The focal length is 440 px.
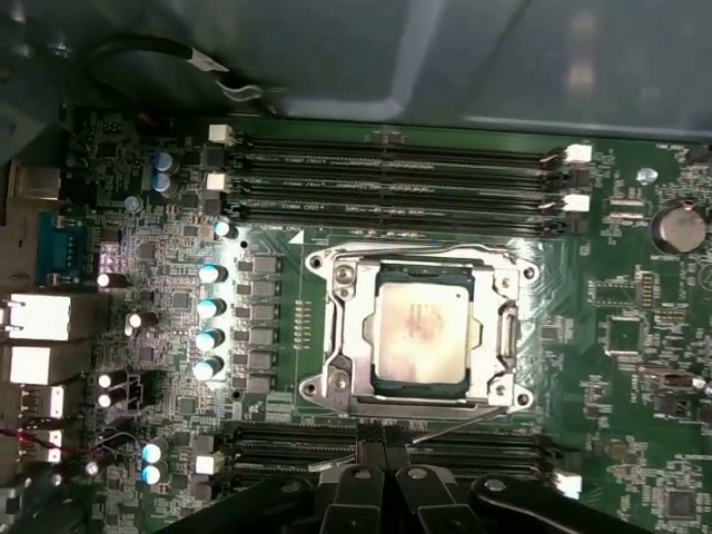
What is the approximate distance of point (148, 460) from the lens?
7.17 inches

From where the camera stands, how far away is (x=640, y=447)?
0.637 ft

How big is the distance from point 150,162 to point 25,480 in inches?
5.43

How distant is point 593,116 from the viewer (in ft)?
0.586

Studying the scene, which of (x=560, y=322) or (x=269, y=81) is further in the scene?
(x=560, y=322)

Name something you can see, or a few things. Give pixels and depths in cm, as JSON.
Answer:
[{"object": "cpu cover", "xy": [506, 333], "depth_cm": 18.8}]

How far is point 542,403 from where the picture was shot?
0.635ft

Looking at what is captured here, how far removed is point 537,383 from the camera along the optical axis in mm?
194

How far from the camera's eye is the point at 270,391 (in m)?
0.188

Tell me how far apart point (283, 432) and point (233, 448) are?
0.070 feet

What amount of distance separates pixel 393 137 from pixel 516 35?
0.246 feet

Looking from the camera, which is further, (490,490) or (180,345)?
(180,345)

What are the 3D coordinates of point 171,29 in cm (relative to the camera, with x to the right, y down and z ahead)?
(-5.7, -7.6, 13.5)

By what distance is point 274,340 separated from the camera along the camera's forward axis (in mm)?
188

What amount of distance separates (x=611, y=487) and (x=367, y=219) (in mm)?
161

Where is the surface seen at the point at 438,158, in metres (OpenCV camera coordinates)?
(0.036, -0.050, 0.192)

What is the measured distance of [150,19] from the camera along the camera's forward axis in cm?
13.0

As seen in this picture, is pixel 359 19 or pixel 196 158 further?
pixel 196 158
